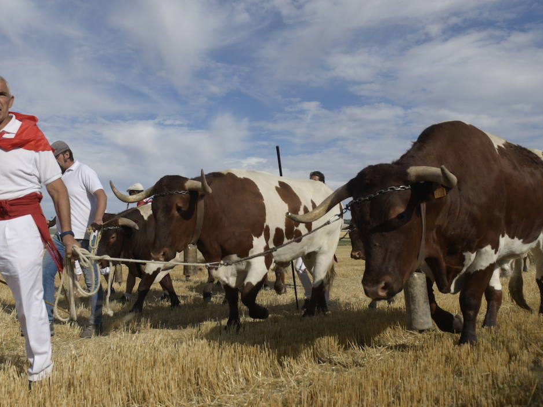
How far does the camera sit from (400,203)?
154 inches

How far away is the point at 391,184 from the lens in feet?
13.1

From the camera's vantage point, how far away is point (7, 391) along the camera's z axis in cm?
329

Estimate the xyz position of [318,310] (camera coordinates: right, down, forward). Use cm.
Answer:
(69, 158, 746)

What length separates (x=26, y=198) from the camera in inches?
131

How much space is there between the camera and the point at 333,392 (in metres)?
3.36

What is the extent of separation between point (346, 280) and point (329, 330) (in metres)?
7.49

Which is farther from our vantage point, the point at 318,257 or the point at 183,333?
the point at 318,257

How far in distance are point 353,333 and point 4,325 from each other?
4.52 metres

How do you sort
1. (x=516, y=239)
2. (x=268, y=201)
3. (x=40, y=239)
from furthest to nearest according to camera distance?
(x=268, y=201), (x=516, y=239), (x=40, y=239)

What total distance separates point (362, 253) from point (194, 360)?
168 inches

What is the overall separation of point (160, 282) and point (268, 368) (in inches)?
197

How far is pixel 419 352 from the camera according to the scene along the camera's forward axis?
14.7ft

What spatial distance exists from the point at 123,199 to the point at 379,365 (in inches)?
160

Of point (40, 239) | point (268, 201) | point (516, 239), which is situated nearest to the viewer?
point (40, 239)

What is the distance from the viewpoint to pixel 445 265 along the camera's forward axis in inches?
181

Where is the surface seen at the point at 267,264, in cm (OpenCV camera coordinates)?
(-5, 77, 635)

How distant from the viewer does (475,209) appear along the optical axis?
4.45 m

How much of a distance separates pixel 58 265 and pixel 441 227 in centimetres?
308

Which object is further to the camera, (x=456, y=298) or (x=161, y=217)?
(x=456, y=298)

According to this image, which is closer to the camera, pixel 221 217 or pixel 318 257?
pixel 221 217

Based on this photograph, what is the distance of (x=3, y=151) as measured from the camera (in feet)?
10.7

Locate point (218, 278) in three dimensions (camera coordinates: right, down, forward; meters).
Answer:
(-0.66, 0.92, 6.16)
